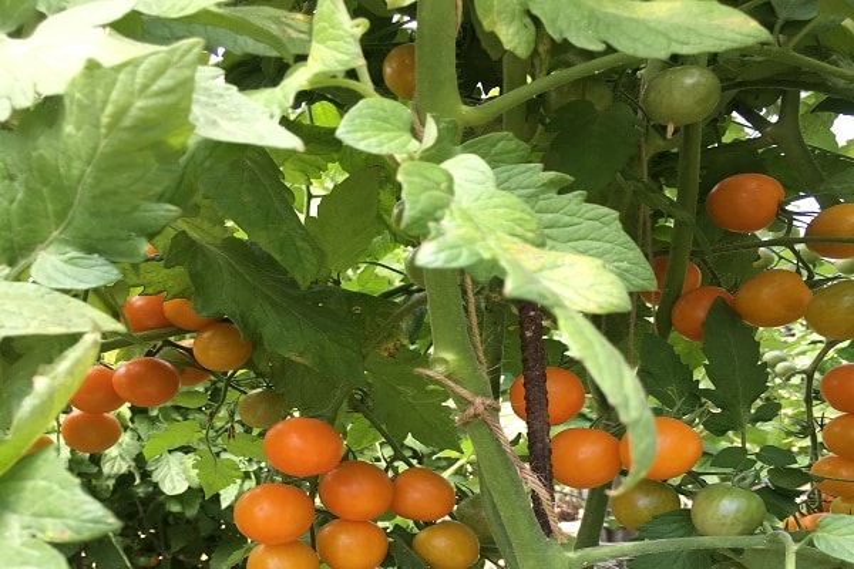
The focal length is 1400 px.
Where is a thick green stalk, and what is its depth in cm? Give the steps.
Location: (681, 228)
Endpoints: (663, 336), (698, 123)
Span in the image = √((698 - 663)² + (336 - 123)²) = 216 px
Physical span ≈ 9.0 cm
Distance from the camera = focal length · physical span / span in the image = 1400 · 9.0 / 216 = 58.3 cm
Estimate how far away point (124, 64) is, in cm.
37.3
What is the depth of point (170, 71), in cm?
37.2
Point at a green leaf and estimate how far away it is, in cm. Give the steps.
Location: (268, 305)
Endpoints: (172, 239), (360, 369)
Span in the image = √((360 - 172)² + (369 - 239)²) = 229 px
Physical span ≈ 8.9 cm
Distance from the camera = focal length · physical span / span in the image = 1400 · 8.9 / 229 = 54.4 cm
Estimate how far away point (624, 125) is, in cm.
53.7
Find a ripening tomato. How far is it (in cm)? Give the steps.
Location: (745, 202)
Endpoints: (706, 211), (784, 192)
Span in the image = √((784 - 706)² + (211 - 192)²) = 80 px
Physical span ≈ 3.3 cm
Distance from the camera = focal length · physical span / span in the image = 1400 · 3.3 / 80 = 57.8 cm
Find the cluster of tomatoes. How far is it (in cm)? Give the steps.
Location: (150, 370)
Endpoints: (61, 435), (219, 319)
Span in the image = √((219 - 61)² + (435 - 319)²) = 196 px
Physical span ≈ 8.6 cm
Distance from the camera = focal length · physical span / span in the image = 1400 · 8.6 / 196 = 61.4 cm
